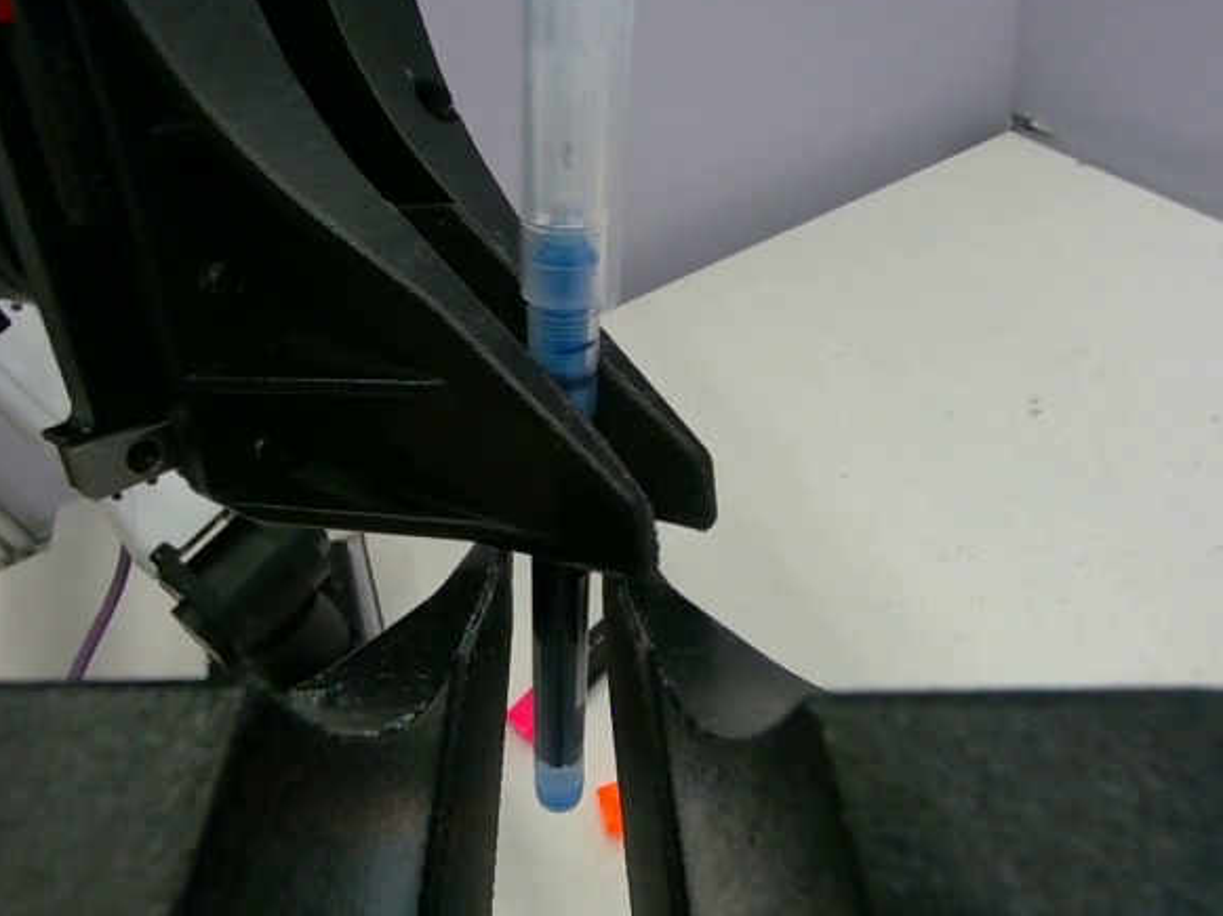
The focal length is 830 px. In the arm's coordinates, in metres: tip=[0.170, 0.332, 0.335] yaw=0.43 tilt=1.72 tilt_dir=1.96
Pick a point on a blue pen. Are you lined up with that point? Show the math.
Blue pen: at (579, 11)
Spot straight below the gripper: (558, 523)
Offset right in the picture: about 0.026 m
Offset up in the picture: about -0.001 m
Picture right, in the arm's axes = (cos(yaw), sin(yaw)) = (cos(0.43), sin(0.43)) = (0.909, 0.417)
Picture up, in the arm's axes = (-sin(yaw), cos(yaw)) = (-0.417, 0.909)
Move = offset right * picture right + offset up * picture up = 0.026 * (0.909, 0.417) + (-0.001) * (-0.417, 0.909) = (0.024, 0.010) m
Target = tip + move = (0.170, 0.332) + (0.024, 0.010) = (0.194, 0.342) m
Length of the move = sqrt(0.024^2 + 0.010^2) = 0.026 m
Lined up (within 0.02 m)? 0.026 >= 0.02, so no
